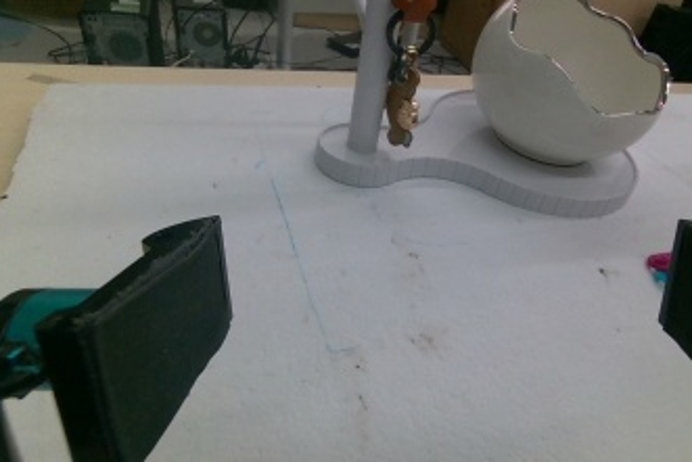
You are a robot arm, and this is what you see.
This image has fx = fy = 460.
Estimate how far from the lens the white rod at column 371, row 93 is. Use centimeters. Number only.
27.1
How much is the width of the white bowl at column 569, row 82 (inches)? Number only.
4.8
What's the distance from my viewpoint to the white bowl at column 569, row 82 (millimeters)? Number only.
270
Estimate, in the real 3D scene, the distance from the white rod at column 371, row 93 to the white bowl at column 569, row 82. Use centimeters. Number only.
11.9
